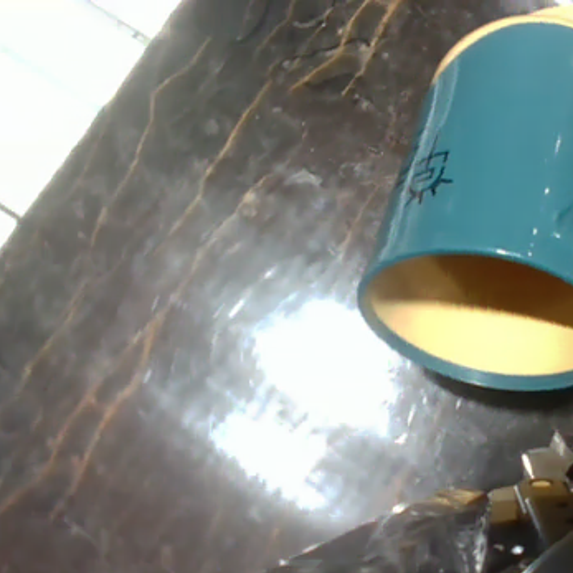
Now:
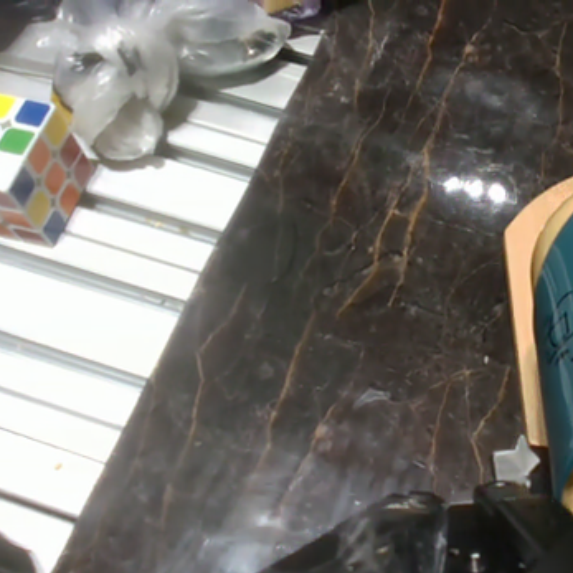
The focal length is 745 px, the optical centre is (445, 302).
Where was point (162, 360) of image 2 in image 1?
[120, 92]
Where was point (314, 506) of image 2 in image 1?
[228, 261]
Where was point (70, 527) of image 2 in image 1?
[13, 222]
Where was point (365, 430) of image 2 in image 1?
[290, 206]
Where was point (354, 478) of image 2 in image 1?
[269, 246]
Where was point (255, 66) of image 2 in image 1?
out of view
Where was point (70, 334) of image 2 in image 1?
[39, 45]
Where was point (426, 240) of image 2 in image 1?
[398, 35]
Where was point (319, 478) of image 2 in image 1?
[238, 238]
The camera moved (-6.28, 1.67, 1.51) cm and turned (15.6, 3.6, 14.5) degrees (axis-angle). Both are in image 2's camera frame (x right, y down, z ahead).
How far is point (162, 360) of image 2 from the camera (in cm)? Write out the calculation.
Match in image 1: (120, 92)
Lens distortion: small
Corrected for the turn = (120, 92) rotated by (-15.6, -3.6, -14.5) degrees = (54, 388)
Parallax in x = 54 − 162 = -108 px
Pixels from centre = 54 − 445 = -391 px
Depth = (focal length × move right − pixels from centre × move ahead) ÷ parallax = (745 × (-6.28) − (-391) × 1.51) ÷ (-108) = (-4678.6 − (-590.41)) ÷ (-108) = -4088.19 ÷ (-108) = 37.9 cm
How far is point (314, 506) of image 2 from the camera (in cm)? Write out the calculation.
Match in image 1: (228, 261)
Lens distortion: small
Corrected for the turn = (228, 261) rotated by (-15.6, -3.6, -14.5) degrees = (191, 531)
Parallax in x = 191 − 314 = -123 px
Pixels from centre = 191 − 445 = -254 px
Depth = (focal length × move right − pixels from centre × move ahead) ÷ parallax = (745 × (-6.28) − (-254) × 1.51) ÷ (-123) = (-4678.6 − (-383.54)) ÷ (-123) = -4295.06 ÷ (-123) = 34.9 cm
